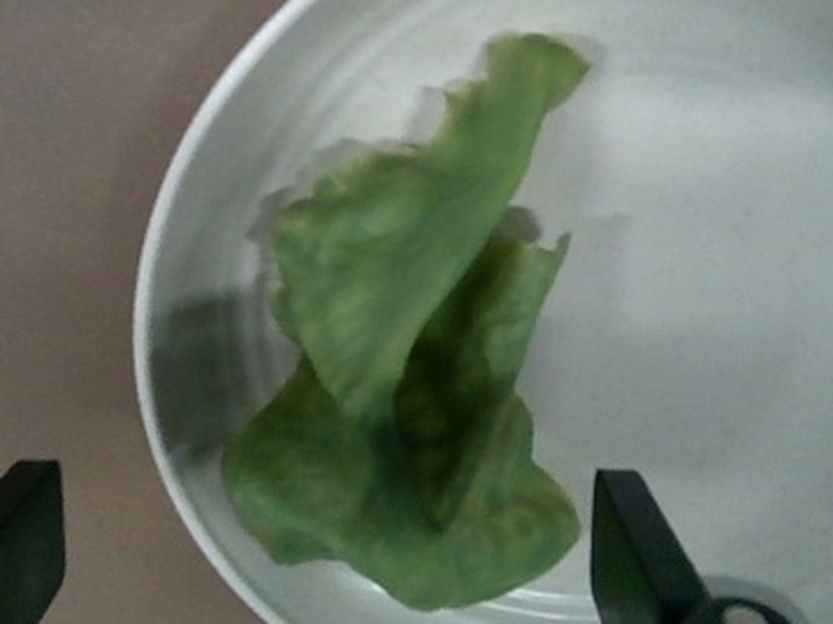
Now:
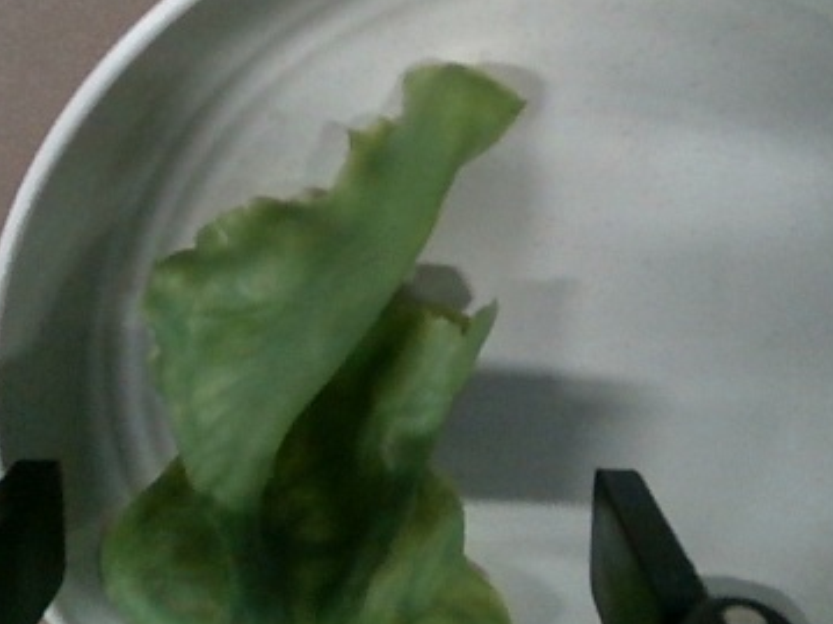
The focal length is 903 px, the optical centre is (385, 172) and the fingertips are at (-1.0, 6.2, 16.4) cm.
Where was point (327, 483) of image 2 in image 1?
[435, 387]
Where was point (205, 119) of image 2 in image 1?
[317, 89]
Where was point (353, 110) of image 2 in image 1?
[444, 75]
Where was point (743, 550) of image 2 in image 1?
[768, 447]
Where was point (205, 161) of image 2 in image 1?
[316, 124]
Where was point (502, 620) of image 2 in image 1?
[568, 510]
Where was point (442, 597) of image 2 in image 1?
[519, 491]
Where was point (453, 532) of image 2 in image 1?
[525, 438]
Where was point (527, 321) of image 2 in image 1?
[591, 250]
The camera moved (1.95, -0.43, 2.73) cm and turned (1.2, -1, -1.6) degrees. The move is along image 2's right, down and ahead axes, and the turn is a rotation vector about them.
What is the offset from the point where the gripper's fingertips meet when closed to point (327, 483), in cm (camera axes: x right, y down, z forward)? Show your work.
Match in image 1: (435, 387)
Lens distortion: small
With the camera's turn undone = (435, 387) rotated by (-1.2, 1, 1.6) degrees = (445, 409)
Disparity in x = 445 − 327 = 118 px
Pixels from centre = 445 − 385 = 60 px
Depth = (focal length × move right − pixels from centre × move ahead) / disparity = (903 × 1.95 − 60 × 2.73) / 118 = (1760.85 − 163.8) / 118 = 1597.05 / 118 = 13.5 cm
Right of the camera = (x − centre x) × depth / focal length = (327 − 385) × 13.5 / 903 = -0.9 cm
Down from the camera = (y − centre y) × depth / focal length = (483 − 172) × 13.5 / 903 = 4.6 cm
Offset = (right, down, depth) − fingertips = (-0.9, 4.6, 13.5) − (-1.0, 6.2, 16.4) = (0.1, -1.6, -2.9) cm
Would closing now pinch that exact spot? maybe
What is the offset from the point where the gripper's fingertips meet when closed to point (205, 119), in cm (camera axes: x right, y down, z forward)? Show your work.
Match in image 1: (317, 89)
Lens distortion: small
With the camera's turn undone = (317, 89) rotated by (-1.2, 1, 1.6) degrees = (335, 106)
Disparity in x = 335 − 205 = 130 px
Pixels from centre = 335 − 385 = -50 px
Depth = (focal length × move right − pixels from centre × move ahead) / disparity = (903 × 1.95 − (-50) × 2.73) / 130 = (1760.85 − (-136.5)) / 130 = 1897.35 / 130 = 14.6 cm
Right of the camera = (x − centre x) × depth / focal length = (205 − 385) × 14.6 / 903 = -2.9 cm
Down from the camera = (y − centre y) × depth / focal length = (119 − 172) × 14.6 / 903 = -0.9 cm
Offset = (right, down, depth) − fingertips = (-2.9, -0.9, 14.6) − (-1.0, 6.2, 16.4) = (-1.9, -7.1, -1.8) cm
Would closing now pinch that exact spot? no
